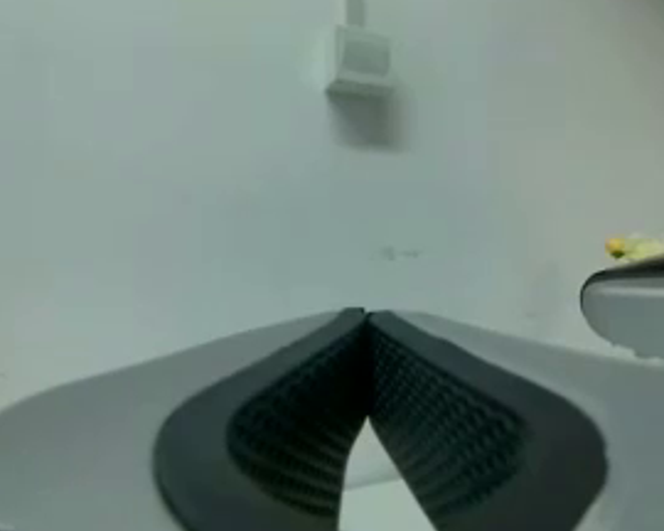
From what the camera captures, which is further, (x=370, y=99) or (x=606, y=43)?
(x=606, y=43)

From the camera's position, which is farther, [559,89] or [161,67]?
[559,89]

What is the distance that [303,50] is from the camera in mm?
436

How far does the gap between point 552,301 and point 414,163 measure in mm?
381

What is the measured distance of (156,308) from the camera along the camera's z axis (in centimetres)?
40.7

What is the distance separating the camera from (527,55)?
23.42 inches

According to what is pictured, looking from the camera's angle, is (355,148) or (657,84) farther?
(657,84)

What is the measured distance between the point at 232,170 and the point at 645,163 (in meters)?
1.045

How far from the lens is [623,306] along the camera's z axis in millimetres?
129

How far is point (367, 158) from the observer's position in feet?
1.580

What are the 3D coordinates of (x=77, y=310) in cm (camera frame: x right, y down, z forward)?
(-27.0, 6.3, 37.9)

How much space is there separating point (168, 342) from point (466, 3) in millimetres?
711

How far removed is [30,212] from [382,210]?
0.420m

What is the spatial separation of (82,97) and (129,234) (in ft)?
0.541

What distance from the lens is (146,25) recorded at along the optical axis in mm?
364

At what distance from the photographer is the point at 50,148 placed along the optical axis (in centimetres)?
34.9

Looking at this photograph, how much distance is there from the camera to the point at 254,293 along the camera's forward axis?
44.4 centimetres

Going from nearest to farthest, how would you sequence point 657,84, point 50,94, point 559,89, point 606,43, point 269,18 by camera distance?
point 50,94 → point 269,18 → point 559,89 → point 606,43 → point 657,84

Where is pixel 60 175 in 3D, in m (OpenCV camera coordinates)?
(-0.298, -0.077, 0.357)

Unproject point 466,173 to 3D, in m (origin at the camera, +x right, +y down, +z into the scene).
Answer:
(0.210, -0.137, 0.545)

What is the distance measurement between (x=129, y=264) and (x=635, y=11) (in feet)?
5.132

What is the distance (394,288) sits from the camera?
0.510 metres

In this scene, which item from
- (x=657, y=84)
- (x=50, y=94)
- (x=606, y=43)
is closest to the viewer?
(x=50, y=94)
